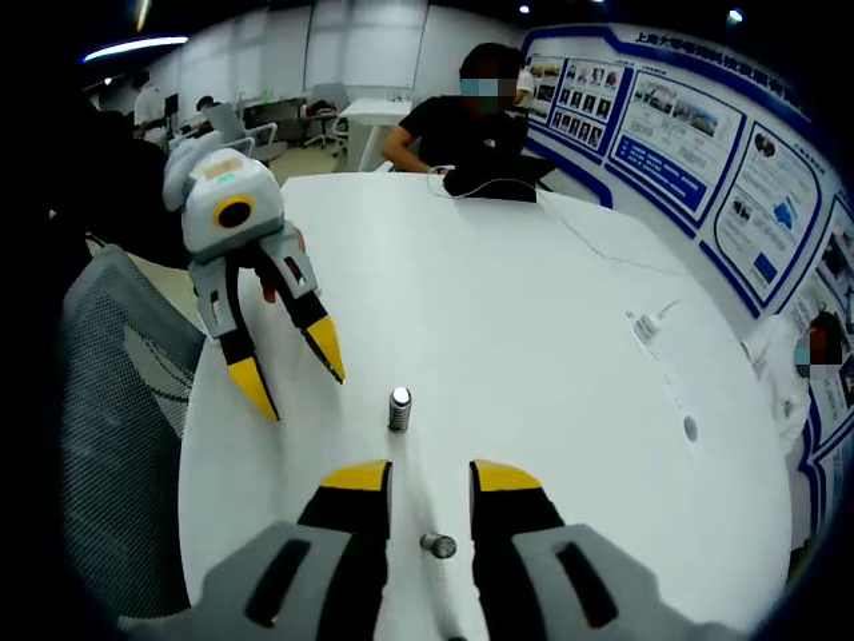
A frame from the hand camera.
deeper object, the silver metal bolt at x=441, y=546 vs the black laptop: the black laptop
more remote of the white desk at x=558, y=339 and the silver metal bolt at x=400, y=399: the white desk
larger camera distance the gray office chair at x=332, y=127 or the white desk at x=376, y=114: the gray office chair
